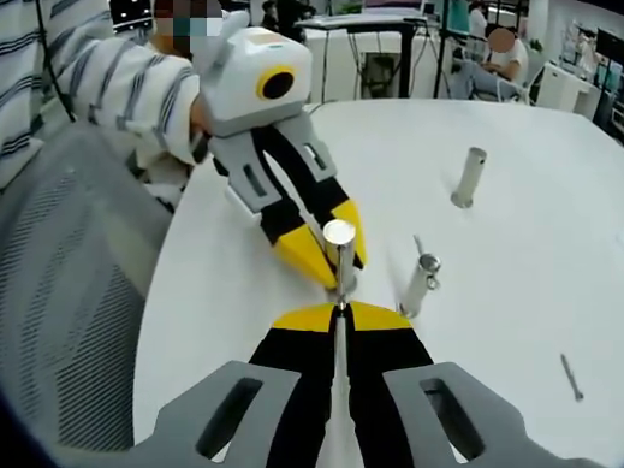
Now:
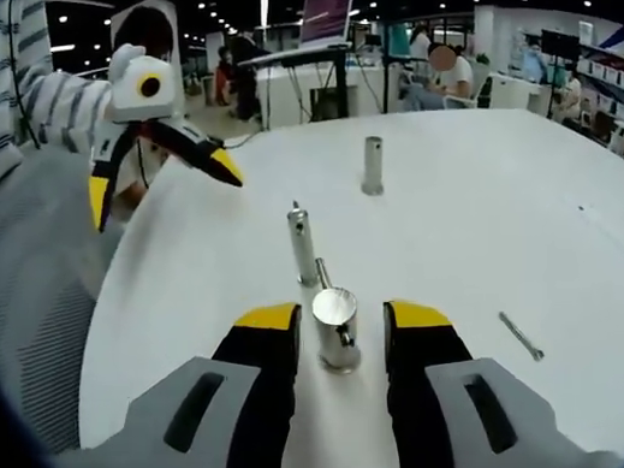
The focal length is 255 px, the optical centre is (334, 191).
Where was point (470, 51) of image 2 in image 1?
[523, 33]
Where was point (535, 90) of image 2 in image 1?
[585, 89]
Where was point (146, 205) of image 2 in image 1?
[196, 184]
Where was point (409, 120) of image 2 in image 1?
[481, 112]
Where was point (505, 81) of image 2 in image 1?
[557, 73]
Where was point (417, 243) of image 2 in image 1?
[505, 273]
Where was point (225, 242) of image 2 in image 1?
hidden
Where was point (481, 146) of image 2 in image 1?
[551, 157]
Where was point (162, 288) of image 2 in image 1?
[231, 305]
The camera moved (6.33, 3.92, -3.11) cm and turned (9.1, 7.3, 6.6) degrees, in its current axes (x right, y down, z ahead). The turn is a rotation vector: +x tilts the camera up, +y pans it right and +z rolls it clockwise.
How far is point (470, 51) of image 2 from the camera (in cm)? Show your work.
Same point in image 1: (523, 33)
Lens distortion: too large to triangulate
Depth by eye: about 449.9 cm
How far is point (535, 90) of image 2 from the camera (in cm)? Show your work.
Same point in image 1: (585, 89)
Lens distortion: too large to triangulate
Depth by eye: about 246.0 cm
